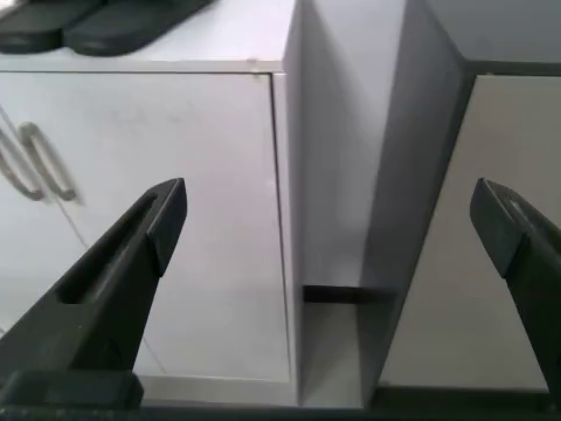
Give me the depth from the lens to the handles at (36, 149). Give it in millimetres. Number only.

466

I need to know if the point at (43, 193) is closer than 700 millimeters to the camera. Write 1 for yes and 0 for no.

1

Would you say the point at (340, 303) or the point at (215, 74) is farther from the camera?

point at (340, 303)

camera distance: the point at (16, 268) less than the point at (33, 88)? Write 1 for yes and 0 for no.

0

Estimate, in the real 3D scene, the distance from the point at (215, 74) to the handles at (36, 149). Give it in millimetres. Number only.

250

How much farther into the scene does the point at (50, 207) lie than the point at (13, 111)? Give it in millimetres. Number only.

123

